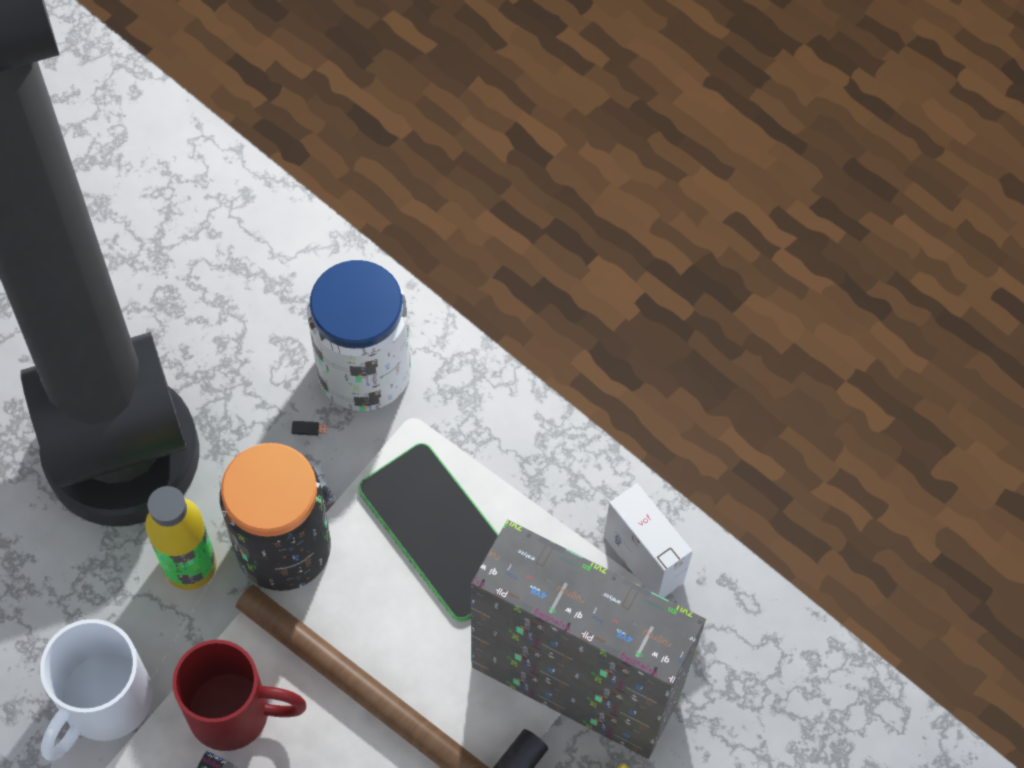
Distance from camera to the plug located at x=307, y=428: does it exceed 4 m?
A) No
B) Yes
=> A)
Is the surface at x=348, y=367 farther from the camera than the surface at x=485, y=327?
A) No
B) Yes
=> A)
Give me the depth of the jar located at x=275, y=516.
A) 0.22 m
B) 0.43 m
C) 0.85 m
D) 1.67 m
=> D)
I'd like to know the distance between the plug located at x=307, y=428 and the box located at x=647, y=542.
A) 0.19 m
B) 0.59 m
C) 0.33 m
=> C)
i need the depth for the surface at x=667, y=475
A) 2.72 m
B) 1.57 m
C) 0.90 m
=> A)
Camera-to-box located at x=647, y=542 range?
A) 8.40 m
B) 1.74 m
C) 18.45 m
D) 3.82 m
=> B)
